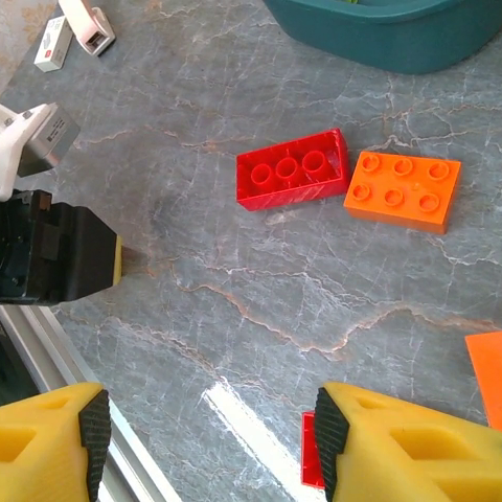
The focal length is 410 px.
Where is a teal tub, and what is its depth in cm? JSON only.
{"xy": [395, 36], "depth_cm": 19.3}
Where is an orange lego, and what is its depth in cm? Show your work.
Location: (402, 190)
Edges: (352, 178), (452, 198)
Size in the image = √((452 − 352)² + (198 − 178)²) = 102 px
Real size ≈ 4.7 cm
Distance = focal length × real size ÷ size in the image = 410 × 4.7 ÷ 102 = 18.9 cm
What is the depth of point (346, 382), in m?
0.209
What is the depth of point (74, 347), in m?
0.317
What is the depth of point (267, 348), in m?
0.236
